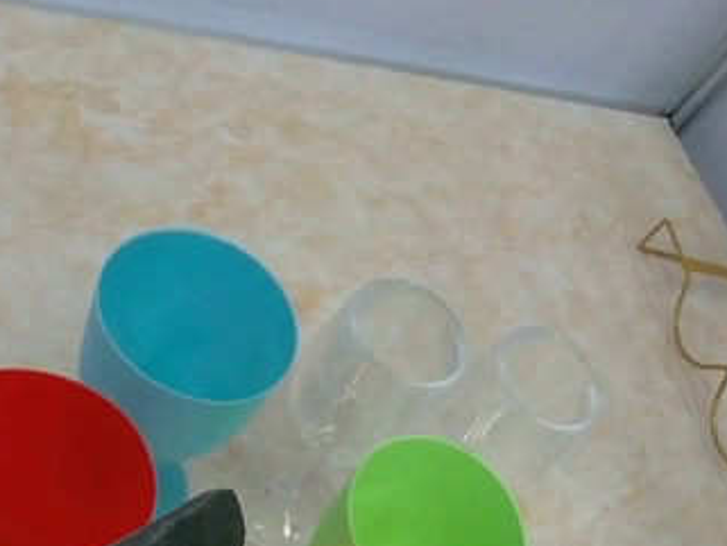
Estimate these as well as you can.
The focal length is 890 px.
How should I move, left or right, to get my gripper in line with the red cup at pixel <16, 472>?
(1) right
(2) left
(2) left
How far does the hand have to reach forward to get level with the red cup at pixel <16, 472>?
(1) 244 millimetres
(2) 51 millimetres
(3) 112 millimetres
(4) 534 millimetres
(3) 112 millimetres
